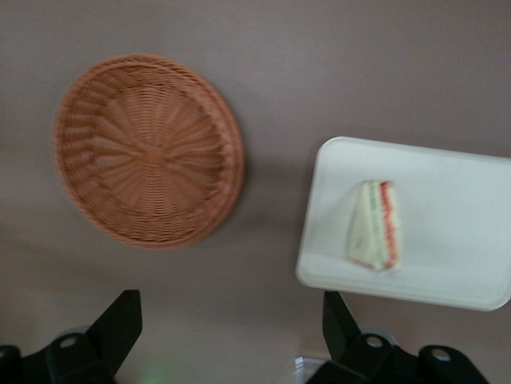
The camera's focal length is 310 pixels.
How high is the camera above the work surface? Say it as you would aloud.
fifty-one centimetres

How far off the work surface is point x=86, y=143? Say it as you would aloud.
two centimetres

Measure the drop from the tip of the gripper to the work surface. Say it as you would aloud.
thirty-six centimetres

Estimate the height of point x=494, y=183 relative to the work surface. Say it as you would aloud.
zero centimetres

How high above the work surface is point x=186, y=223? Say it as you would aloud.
three centimetres

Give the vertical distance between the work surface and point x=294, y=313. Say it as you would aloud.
zero centimetres

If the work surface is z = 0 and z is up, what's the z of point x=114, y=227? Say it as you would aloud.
four centimetres

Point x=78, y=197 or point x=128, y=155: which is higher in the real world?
point x=78, y=197

